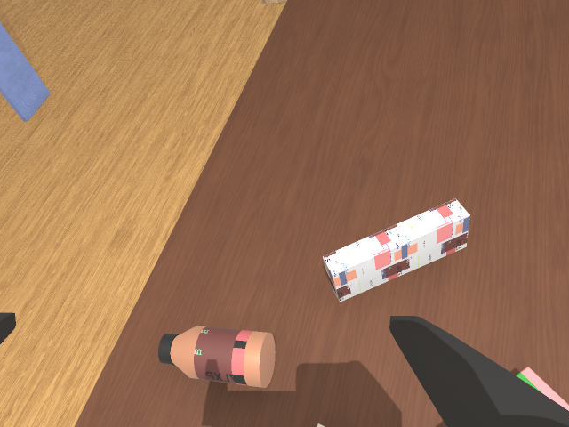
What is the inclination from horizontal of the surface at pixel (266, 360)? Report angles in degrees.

90 deg

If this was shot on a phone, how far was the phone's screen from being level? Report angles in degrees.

40 deg

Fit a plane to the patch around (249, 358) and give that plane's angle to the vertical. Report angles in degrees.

70 deg

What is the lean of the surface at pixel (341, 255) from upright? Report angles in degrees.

90 deg

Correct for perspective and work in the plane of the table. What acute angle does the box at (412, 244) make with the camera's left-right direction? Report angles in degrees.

21 deg

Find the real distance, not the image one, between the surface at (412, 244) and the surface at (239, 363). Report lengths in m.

0.198 m

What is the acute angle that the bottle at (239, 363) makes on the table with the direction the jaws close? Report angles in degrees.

13 deg

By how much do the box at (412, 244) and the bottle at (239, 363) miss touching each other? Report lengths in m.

0.077 m

